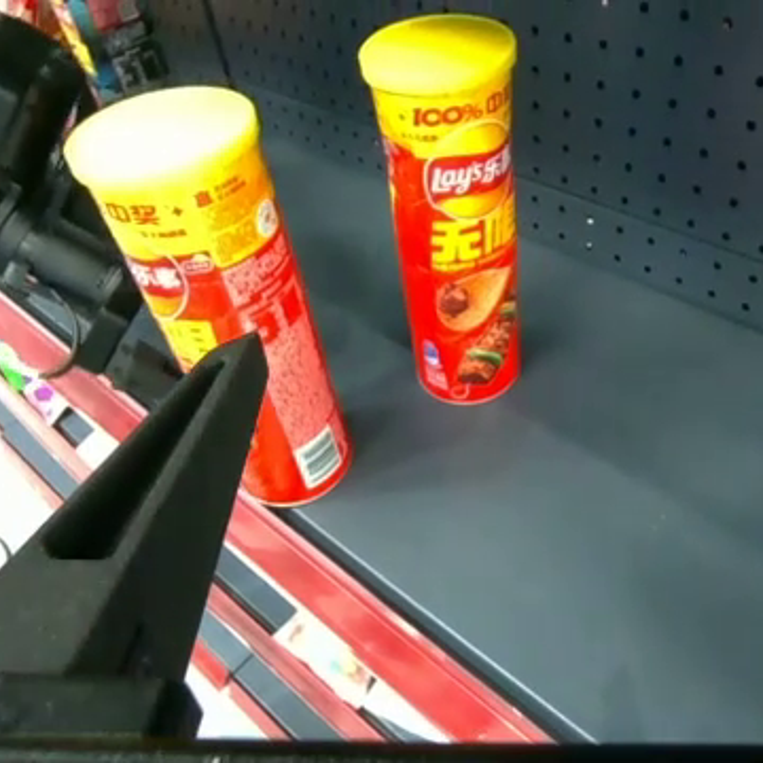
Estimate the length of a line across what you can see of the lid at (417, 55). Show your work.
Physical span ≈ 6.8 cm
Endpoints: (359, 55), (513, 55)
Span in the image = 513 − 359 = 154 px
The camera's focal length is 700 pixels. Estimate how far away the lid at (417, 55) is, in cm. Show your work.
Distance = focal length × physical span ÷ span in the image = 700 × 6.8 ÷ 154 = 30.9 cm
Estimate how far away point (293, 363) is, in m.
0.307
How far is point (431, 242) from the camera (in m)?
0.342
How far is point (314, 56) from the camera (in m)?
0.609
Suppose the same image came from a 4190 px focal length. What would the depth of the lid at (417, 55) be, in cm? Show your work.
Distance = focal length × physical span ÷ span in the image = 4190 × 6.8 ÷ 154 = 185.0 cm
